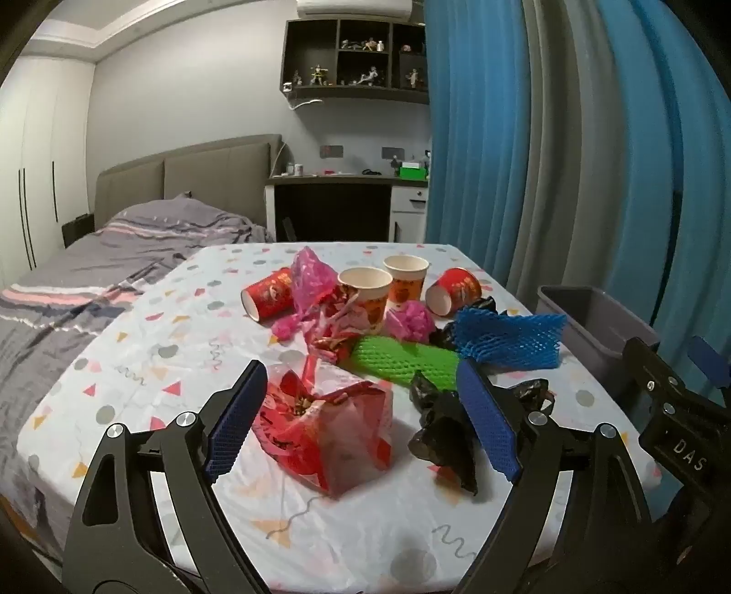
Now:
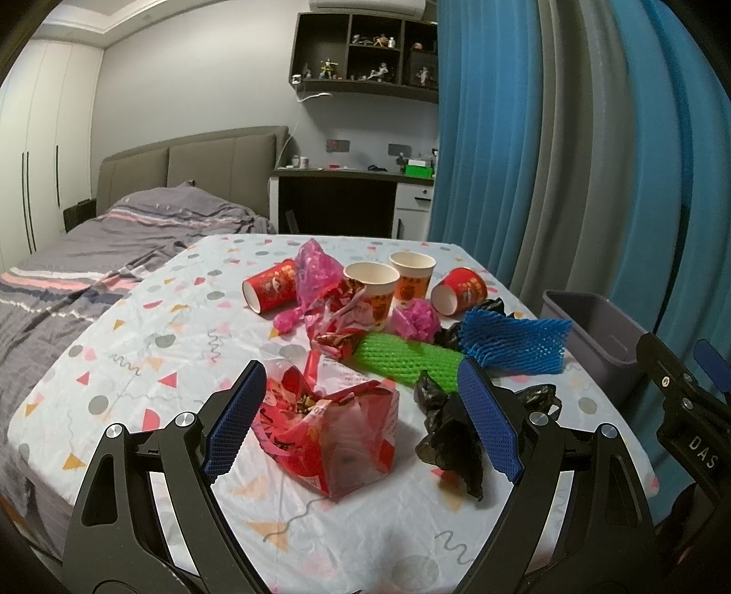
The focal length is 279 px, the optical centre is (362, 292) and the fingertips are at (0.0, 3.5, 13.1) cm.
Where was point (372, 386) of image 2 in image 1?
[365, 386]
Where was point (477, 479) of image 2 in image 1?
[472, 474]
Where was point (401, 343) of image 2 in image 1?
[396, 344]
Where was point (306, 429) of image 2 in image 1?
[303, 428]
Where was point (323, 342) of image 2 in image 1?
[319, 346]
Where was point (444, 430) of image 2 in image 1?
[436, 426]
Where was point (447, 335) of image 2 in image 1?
[442, 334]
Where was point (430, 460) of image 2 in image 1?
[424, 456]
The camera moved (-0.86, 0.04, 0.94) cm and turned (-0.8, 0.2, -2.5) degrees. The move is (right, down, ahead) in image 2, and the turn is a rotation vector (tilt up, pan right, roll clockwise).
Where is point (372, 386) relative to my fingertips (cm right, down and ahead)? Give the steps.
Match in image 1: (365, 386)
Lens distortion: small
Corrected for the turn = (365, 386) rotated by (0.8, -0.2, 2.5) degrees = (360, 382)
Disparity in x = 360 - 372 = -12 px
Pixels from centre = 360 - 362 = -2 px
Depth = (focal length · move right - pixels from centre · move ahead) / disparity = (279 · (-0.86) - (-2) · 0.94) / (-12) = (-239.94 - (-1.88)) / (-12) = -238.06 / (-12) = 19.8 cm
Right of the camera ≈ 0.7 cm
Down from the camera ≈ 7.0 cm
From the fingertips = (right, down, depth) - fingertips = (0.7, 7.0, 19.8) - (0.0, 3.5, 13.1) = (0.7, 3.5, 6.7) cm
Between the fingers? no
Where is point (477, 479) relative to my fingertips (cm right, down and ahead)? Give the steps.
Match in image 1: (472, 474)
Lens distortion: too large to triangulate
Depth ≈ 15.1 cm
Right of the camera ≈ 8.1 cm
Down from the camera ≈ 13.2 cm
From the fingertips = (right, down, depth) - fingertips = (8.1, 13.2, 15.1) - (0.0, 3.5, 13.1) = (8.1, 9.7, 2.0) cm
Between the fingers? no
